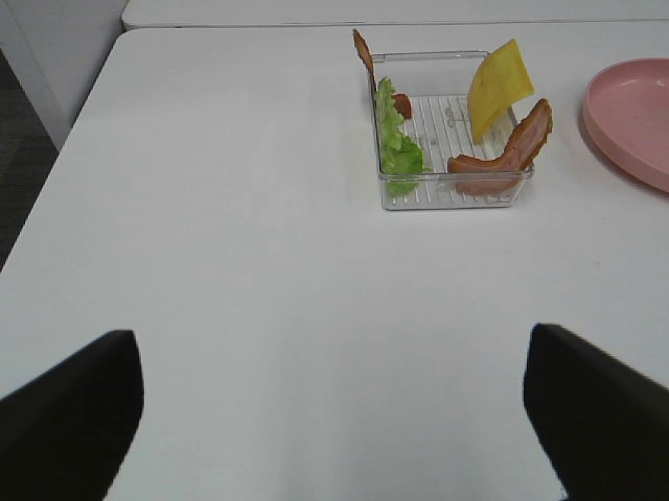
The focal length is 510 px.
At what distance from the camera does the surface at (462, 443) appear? 34.0 centimetres
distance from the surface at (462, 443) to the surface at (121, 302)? 27.6 centimetres
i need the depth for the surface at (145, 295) 41.7 centimetres
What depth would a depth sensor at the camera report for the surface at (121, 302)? 41.3 centimetres
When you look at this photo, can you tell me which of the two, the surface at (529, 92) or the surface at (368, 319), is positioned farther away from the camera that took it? the surface at (529, 92)
